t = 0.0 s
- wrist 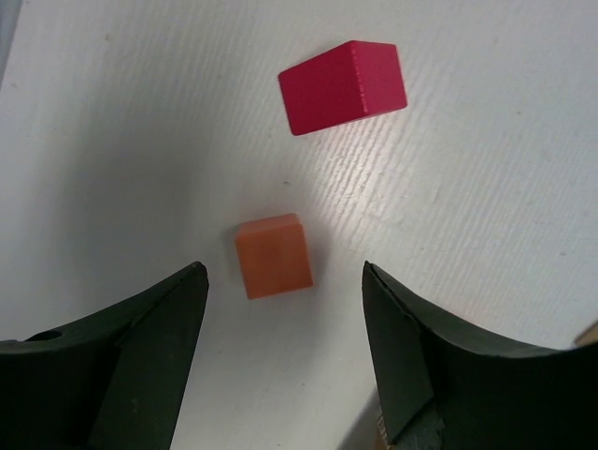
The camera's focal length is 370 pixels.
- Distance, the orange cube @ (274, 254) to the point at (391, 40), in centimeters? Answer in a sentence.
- The Euclidean distance from the orange cube @ (274, 254) to the point at (391, 40) measures 11.5 cm.
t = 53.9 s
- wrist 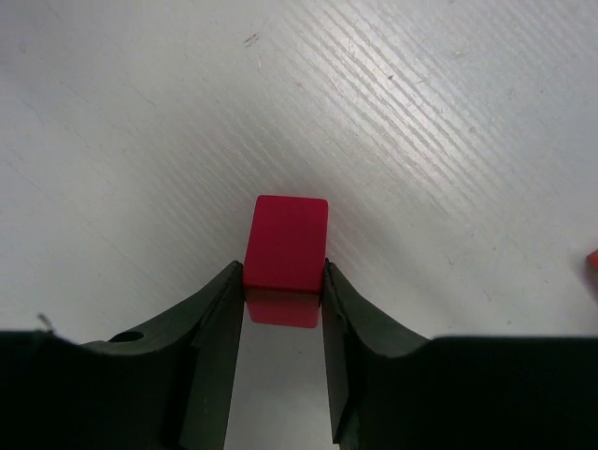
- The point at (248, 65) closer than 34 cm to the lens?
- Yes
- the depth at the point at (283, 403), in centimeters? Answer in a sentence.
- From the lens, the point at (283, 403) is about 17.8 cm away.
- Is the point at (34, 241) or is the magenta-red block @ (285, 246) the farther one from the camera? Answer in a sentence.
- Comparing the point at (34, 241) with the magenta-red block @ (285, 246), the object at greater depth is the point at (34, 241).
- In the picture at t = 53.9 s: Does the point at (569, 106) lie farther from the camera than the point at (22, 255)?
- No
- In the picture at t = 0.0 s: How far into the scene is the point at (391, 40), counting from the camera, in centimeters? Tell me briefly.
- The point at (391, 40) sits 17.2 cm from the camera.
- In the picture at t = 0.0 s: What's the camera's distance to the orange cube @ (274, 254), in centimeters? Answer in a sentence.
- Along the camera's viewing axis, the orange cube @ (274, 254) is 15.8 cm out.
